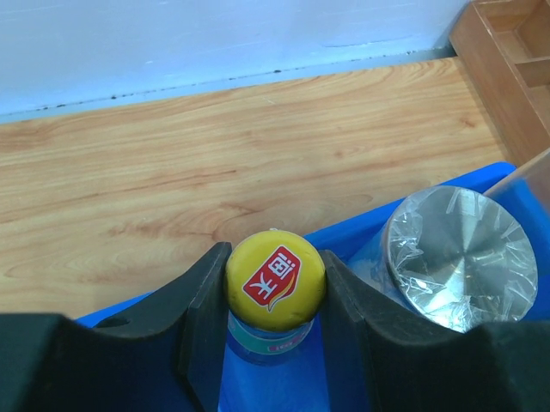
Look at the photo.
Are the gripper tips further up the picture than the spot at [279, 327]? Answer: Yes.
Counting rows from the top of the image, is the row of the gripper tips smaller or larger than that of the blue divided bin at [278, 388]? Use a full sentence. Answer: The row number is smaller for the gripper tips.
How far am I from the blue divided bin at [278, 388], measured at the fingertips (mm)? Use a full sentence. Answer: The gap between the jaw tips and the blue divided bin is about 173mm.
